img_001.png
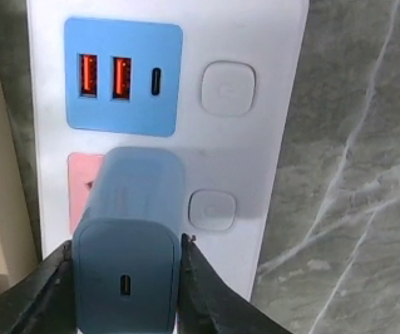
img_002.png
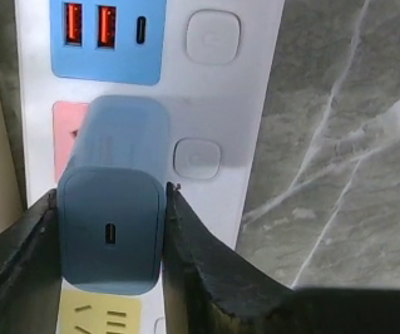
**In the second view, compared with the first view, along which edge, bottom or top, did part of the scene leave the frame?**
top

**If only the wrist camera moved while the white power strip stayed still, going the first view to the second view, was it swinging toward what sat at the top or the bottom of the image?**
the bottom

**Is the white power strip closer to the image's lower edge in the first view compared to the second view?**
yes

